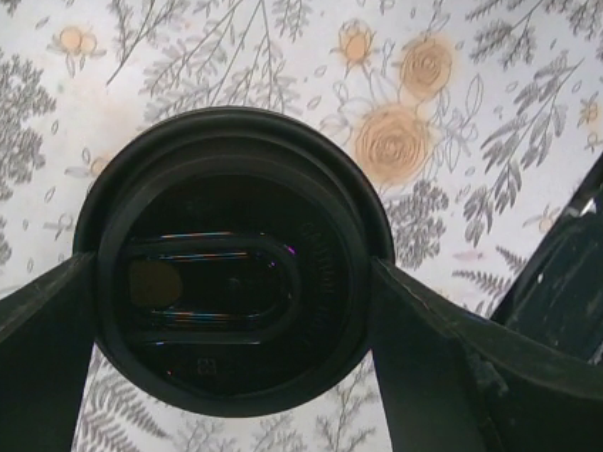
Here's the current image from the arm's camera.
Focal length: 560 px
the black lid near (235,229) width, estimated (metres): 0.078
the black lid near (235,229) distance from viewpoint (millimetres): 138
